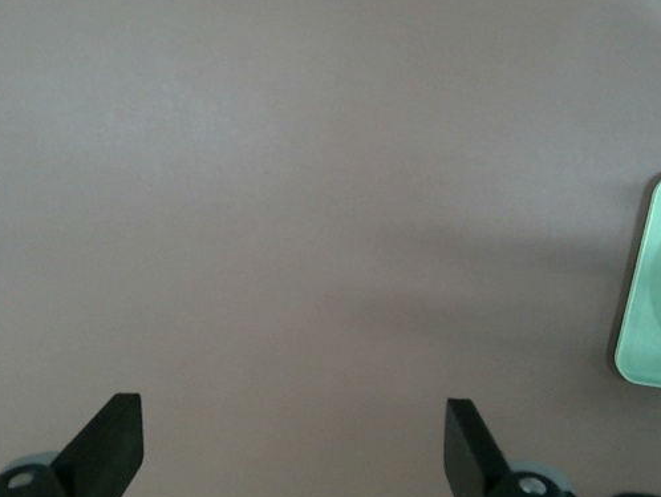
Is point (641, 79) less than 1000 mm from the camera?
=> Yep
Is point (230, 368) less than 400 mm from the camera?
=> Nope
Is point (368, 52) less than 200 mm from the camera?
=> Nope
